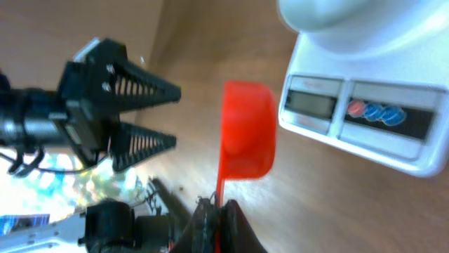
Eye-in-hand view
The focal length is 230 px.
Q: With the camera at the origin and axes x right, y down, z forward, what are the coordinates of the display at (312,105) in inches?
A: [3.8, -0.9, 9.5]
